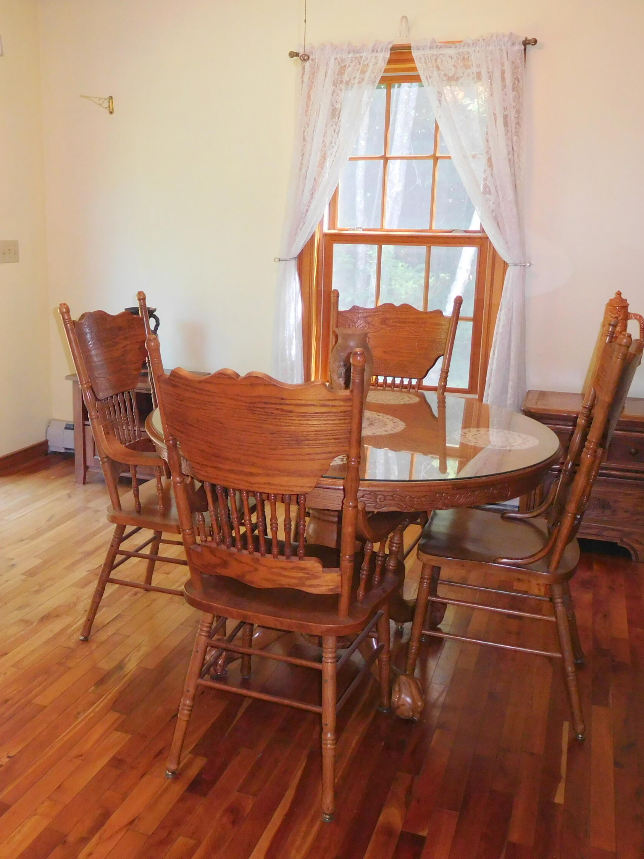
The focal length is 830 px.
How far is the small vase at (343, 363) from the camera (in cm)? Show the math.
Edge pixels: (347, 328), (347, 388)
Actual span ~ 18.0 cm
Span in the image = 388 - 328 = 60 px
Distance = focal length * actual span / span in the image = 830 * 18.0 / 60 = 249.0 cm
